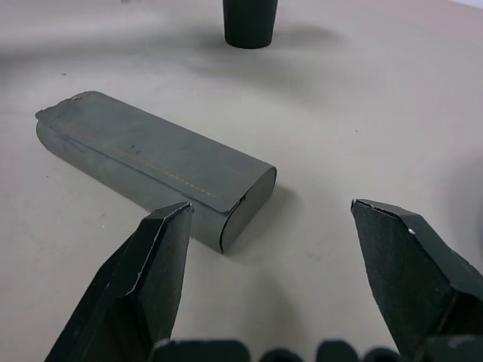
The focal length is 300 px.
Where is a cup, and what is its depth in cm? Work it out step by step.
Location: (250, 22)
Endpoints: (223, 24), (274, 24)
Size in the image = 274 - 223 = 51 px
Real size ≈ 5.4 cm
Distance = focal length · real size / size in the image = 300 · 5.4 / 51 = 31.8 cm
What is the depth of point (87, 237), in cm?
15.4
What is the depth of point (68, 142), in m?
0.172
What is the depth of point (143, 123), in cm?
18.3
